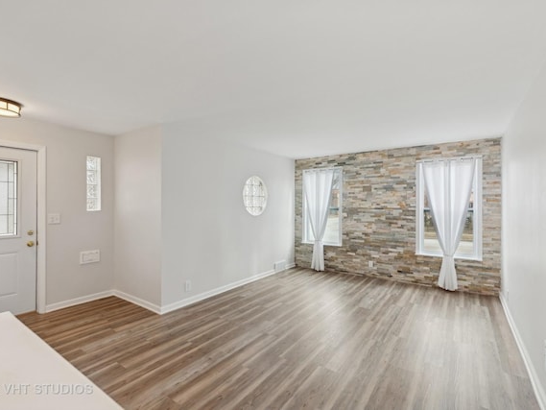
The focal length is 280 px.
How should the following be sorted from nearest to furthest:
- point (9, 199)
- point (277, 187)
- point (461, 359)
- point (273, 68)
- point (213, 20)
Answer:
1. point (213, 20)
2. point (273, 68)
3. point (461, 359)
4. point (9, 199)
5. point (277, 187)

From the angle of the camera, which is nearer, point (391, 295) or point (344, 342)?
point (344, 342)

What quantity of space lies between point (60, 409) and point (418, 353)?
2.95 m

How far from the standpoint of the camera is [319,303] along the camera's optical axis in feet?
13.3

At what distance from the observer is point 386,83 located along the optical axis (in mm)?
2464

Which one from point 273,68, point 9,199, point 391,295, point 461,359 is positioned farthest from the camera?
point 391,295

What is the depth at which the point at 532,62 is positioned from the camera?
2152mm

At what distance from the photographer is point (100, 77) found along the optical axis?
2289 millimetres

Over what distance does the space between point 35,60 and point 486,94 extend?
3.88m

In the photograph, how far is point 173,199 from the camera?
374cm

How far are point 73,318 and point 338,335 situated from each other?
125 inches

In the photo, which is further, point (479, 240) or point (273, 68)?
point (479, 240)

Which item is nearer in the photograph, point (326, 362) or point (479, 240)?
point (326, 362)

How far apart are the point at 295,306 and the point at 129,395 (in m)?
2.35

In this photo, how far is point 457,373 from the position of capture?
8.02 ft

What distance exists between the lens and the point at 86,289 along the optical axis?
3.93 meters

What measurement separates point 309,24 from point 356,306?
3.52m

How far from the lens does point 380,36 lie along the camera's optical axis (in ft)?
5.90

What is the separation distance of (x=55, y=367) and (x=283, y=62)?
2.17m

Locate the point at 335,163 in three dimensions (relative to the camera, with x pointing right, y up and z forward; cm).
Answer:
(130, 87, 592)

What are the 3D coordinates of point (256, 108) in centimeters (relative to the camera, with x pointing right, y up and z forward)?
(-19, 107, 310)

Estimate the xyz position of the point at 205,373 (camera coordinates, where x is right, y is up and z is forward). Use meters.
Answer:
(-0.57, -1.42, 2.34)

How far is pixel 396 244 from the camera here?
5.27 m
